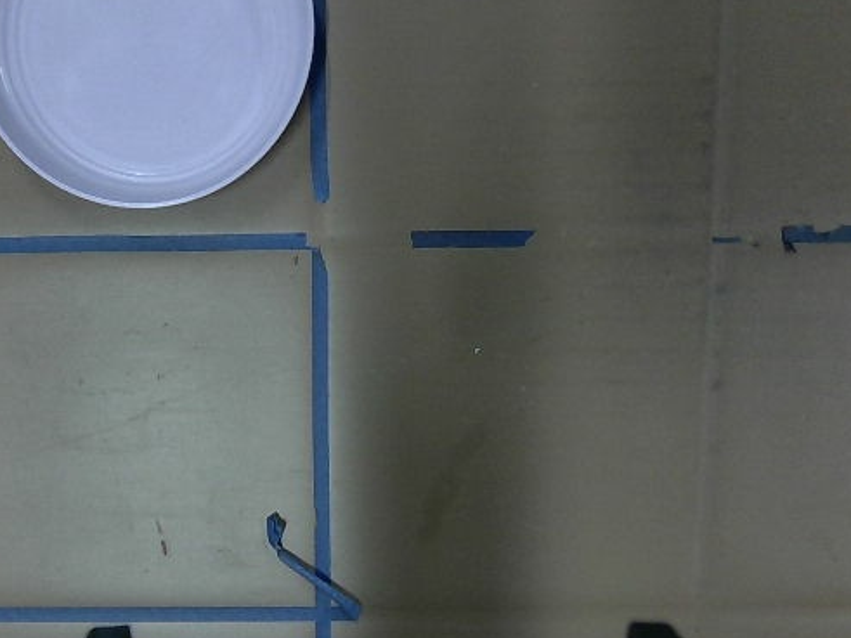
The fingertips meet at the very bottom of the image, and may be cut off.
wrist-cam end effector alignment to the plate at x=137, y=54 (cm) ... 12.1 left, 19.4 up
forward gap from the fingertips along the gripper's pointing direction to the plate (cm) ... 33.4
